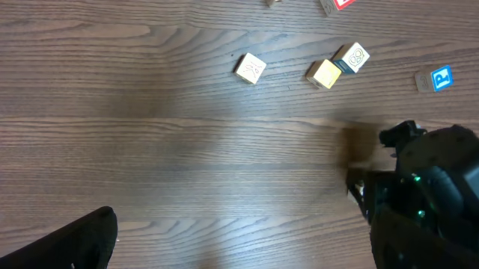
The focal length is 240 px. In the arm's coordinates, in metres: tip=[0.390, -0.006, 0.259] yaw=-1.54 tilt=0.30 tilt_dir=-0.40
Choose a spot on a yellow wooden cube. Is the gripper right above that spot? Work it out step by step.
Yellow wooden cube: pixel (323, 74)
Where the gripper would land: (216, 124)
Gap right in the image ~ 0.143 m
Gap up in the image ~ 0.073 m
Image right, in the arm's axes = (cos(yaw), sin(yaw)) = (cos(-1.54), sin(-1.54)) = (0.031, -1.000)
Image up, in the arm's axes = (-sin(yaw), cos(yaw)) = (1.000, 0.031)
Move = gap right * image right + gap up * image up = 0.143 * (0.031, -1.000) + 0.073 * (1.000, 0.031) = (0.077, -0.141) m
New position = tip + move = (0.390, -0.006) + (0.077, -0.141) = (0.467, -0.147) m
Distance to move = sqrt(0.077**2 + (-0.141)**2) = 0.161 m
Lined up (within 0.02 m)? 0.161 >= 0.02, so no
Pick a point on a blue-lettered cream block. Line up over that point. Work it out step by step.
Blue-lettered cream block: pixel (352, 57)
Where the gripper would land: (216, 124)
Gap right in the image ~ 0.182 m
Gap up in the image ~ 0.096 m
Image right, in the arm's axes = (cos(yaw), sin(yaw)) = (cos(-1.54), sin(-1.54)) = (0.031, -1.000)
Image up, in the arm's axes = (-sin(yaw), cos(yaw)) = (1.000, 0.031)
Move = gap right * image right + gap up * image up = 0.182 * (0.031, -1.000) + 0.096 * (1.000, 0.031) = (0.102, -0.179) m
New position = tip + move = (0.390, -0.006) + (0.102, -0.179) = (0.492, -0.185) m
Distance to move = sqrt(0.102**2 + (-0.179)**2) = 0.206 m
Lined up to begin with (within 0.02 m)? 0.206 >= 0.02, so no
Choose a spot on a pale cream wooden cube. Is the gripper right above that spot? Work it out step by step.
Pale cream wooden cube: pixel (251, 66)
Where the gripper would land: (216, 124)
Gap right in the image ~ 0.045 m
Gap up in the image ~ 0.080 m
Image right, in the arm's axes = (cos(yaw), sin(yaw)) = (cos(-1.54), sin(-1.54)) = (0.031, -1.000)
Image up, in the arm's axes = (-sin(yaw), cos(yaw)) = (1.000, 0.031)
Move = gap right * image right + gap up * image up = 0.045 * (0.031, -1.000) + 0.080 * (1.000, 0.031) = (0.081, -0.043) m
New position = tip + move = (0.390, -0.006) + (0.081, -0.043) = (0.471, -0.049) m
Distance to move = sqrt(0.081**2 + (-0.043)**2) = 0.092 m
Lined up (within 0.02 m)? 0.092 >= 0.02, so no
